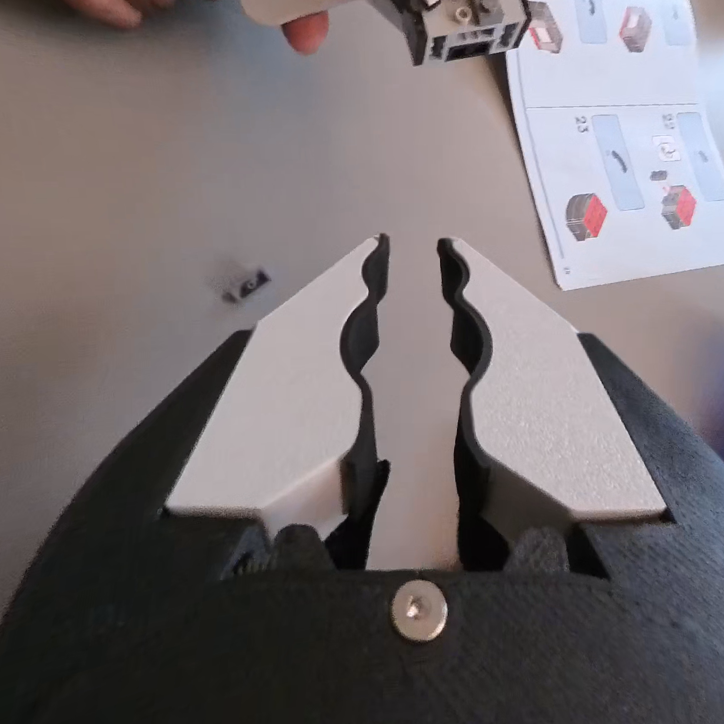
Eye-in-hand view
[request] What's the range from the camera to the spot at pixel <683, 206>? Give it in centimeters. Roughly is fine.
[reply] 23 cm
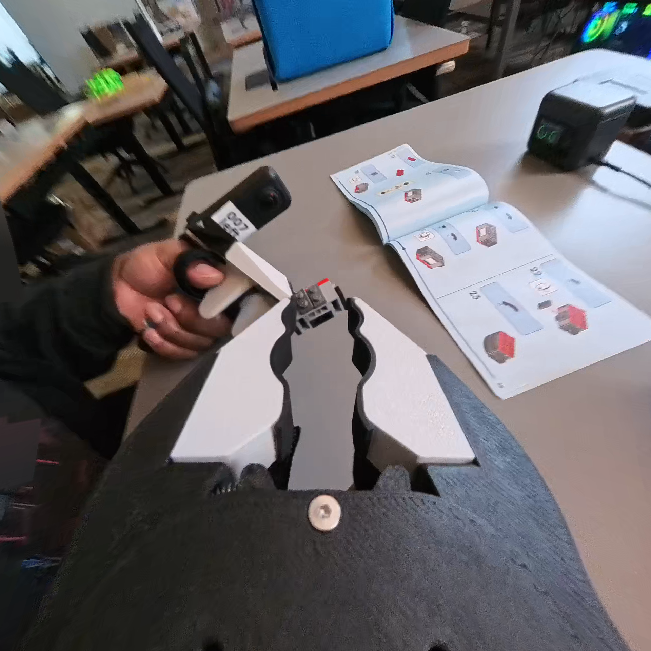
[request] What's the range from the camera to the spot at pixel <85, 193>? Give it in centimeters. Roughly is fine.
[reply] 272 cm
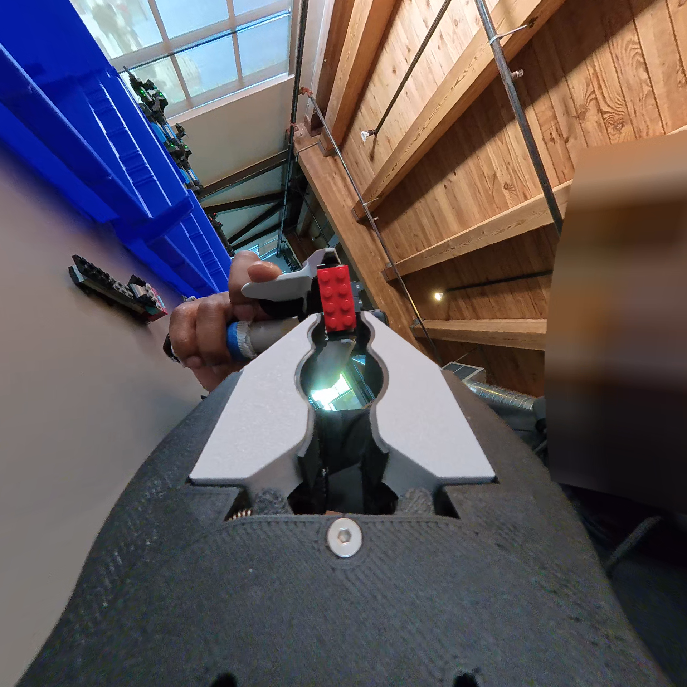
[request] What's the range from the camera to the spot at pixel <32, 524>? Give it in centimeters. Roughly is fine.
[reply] 11 cm
